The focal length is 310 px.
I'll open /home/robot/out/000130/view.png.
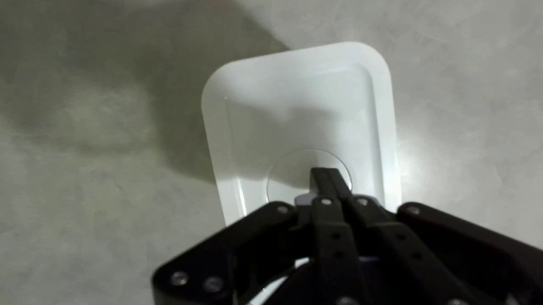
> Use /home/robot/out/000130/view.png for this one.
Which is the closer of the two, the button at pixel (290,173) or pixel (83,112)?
The button at pixel (290,173)
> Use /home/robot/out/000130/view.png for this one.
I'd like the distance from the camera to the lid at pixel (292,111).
Approximately 176 millimetres
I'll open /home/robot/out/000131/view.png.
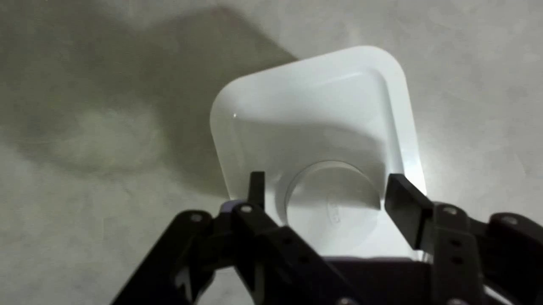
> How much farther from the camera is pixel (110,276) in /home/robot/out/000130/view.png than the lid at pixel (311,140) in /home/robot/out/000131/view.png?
204 millimetres
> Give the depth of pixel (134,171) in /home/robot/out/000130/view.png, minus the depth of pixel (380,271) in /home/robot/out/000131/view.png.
257 millimetres
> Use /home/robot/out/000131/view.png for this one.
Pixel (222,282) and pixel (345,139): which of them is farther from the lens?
Pixel (222,282)
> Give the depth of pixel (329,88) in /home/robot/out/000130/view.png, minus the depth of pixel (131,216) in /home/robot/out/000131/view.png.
-175 millimetres
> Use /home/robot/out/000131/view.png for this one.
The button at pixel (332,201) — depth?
Approximately 176 millimetres
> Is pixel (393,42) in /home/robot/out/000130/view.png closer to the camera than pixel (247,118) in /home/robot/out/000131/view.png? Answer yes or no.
No
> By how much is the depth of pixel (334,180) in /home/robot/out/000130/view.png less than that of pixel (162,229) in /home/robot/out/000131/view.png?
203 millimetres
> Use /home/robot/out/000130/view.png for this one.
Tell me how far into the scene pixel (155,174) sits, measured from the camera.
Approximately 350 millimetres
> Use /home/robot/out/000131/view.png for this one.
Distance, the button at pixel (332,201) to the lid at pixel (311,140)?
Approximately 37 millimetres
